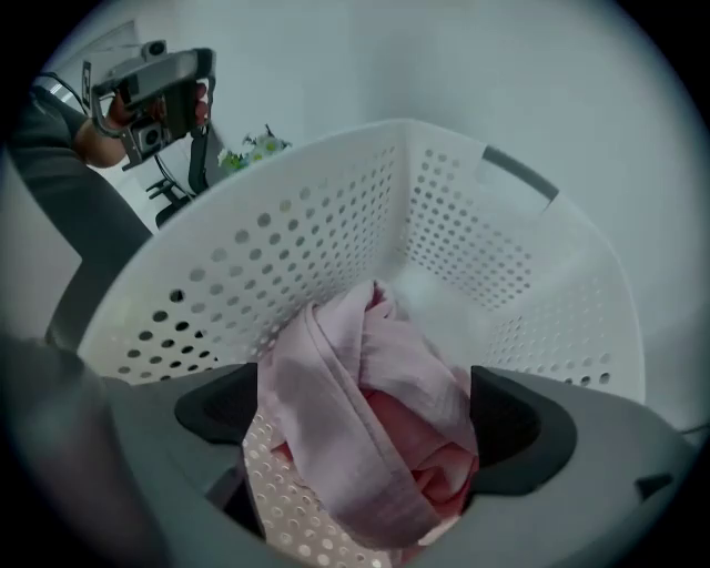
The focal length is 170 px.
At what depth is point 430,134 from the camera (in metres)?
0.134

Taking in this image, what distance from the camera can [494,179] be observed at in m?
0.129

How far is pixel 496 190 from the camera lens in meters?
0.135

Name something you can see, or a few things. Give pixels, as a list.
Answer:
- pink laundry [366, 377]
- basket wall [287, 232]
